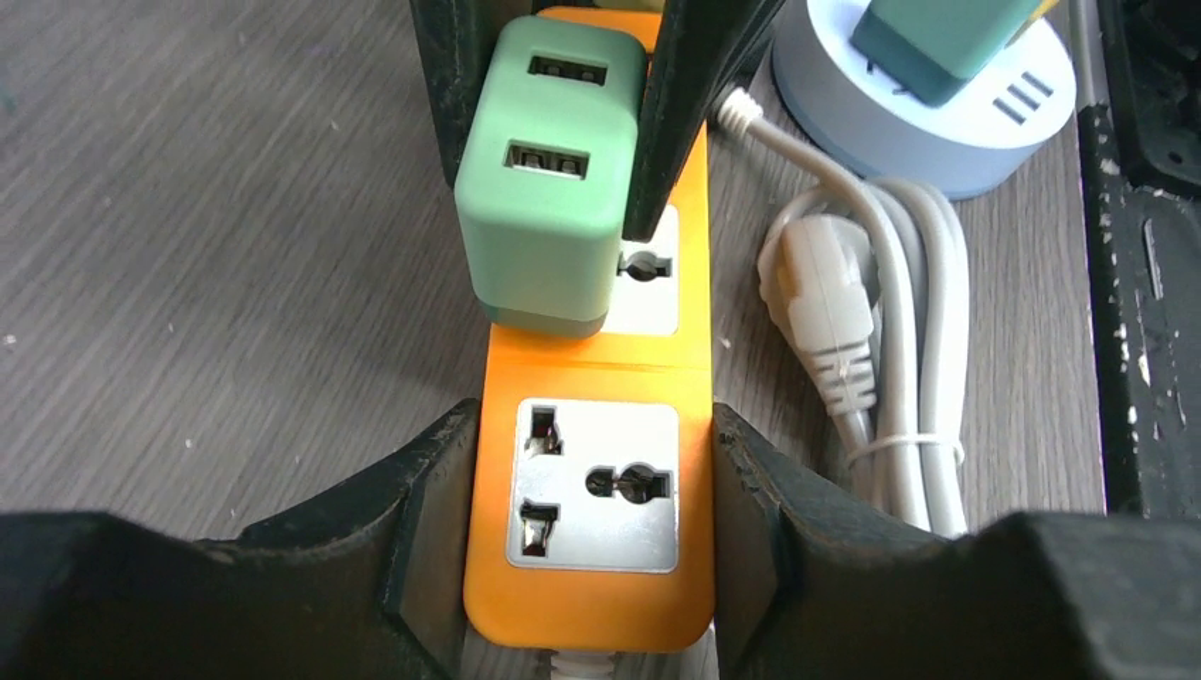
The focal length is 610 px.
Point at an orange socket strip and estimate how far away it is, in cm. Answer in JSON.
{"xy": [611, 609], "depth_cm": 11.3}
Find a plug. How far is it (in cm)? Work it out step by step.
Pixel: (548, 152)
Edge pixels: (461, 163), (627, 187)
Span in pixels = √((627 - 461)² + (187 - 163)²) = 168 px
Actual span ≈ 2.5 cm
Distance = focal length × actual span / span in pixels = 610 × 2.5 / 168 = 9.1 cm
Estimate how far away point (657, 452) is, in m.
0.124
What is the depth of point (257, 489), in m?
0.147
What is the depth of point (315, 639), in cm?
6.0
